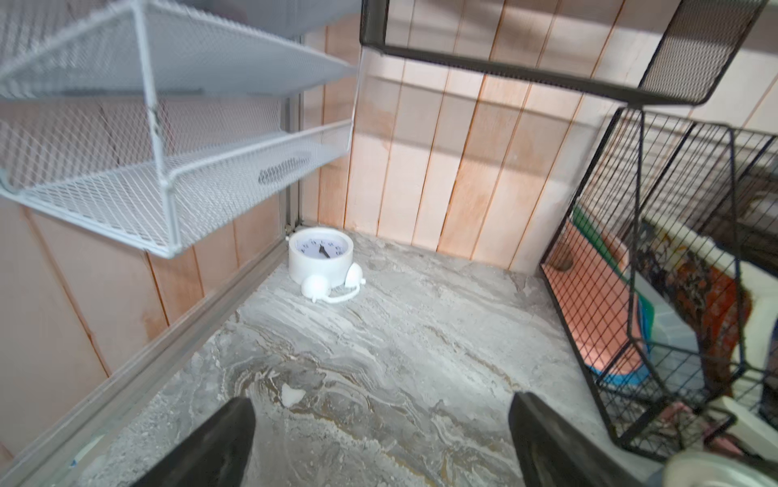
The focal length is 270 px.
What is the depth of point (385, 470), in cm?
20.0
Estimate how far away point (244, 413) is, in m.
0.092
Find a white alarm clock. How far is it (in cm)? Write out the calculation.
Location: (322, 268)
Opposite edges: (290, 276), (353, 255)
Size in the image = √((353 - 290)² + (276 - 255)²) = 66 px
Actual size ≈ 8.5 cm
Distance = focal length · actual size / size in the image = 270 · 8.5 / 66 = 34.8 cm
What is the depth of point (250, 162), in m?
0.197
